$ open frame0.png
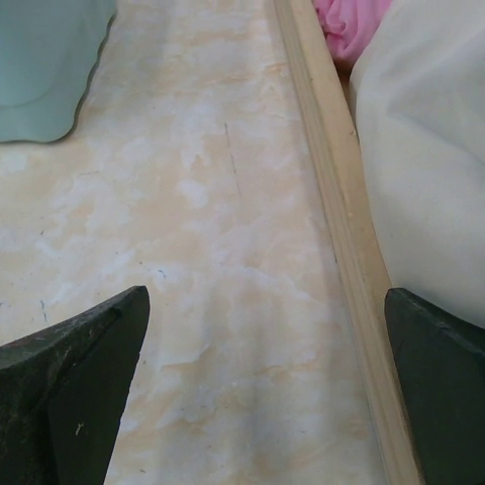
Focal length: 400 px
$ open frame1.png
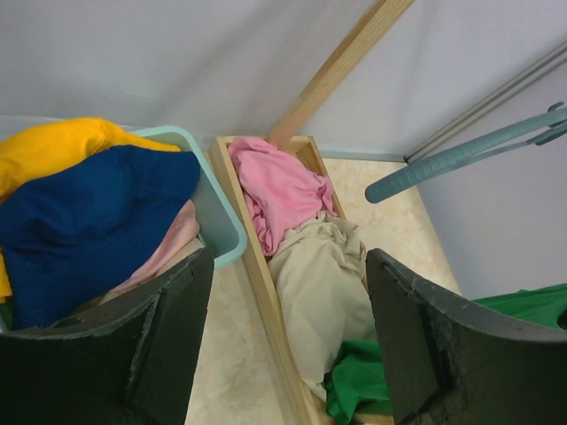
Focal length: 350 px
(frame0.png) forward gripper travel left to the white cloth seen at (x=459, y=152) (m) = 0.040
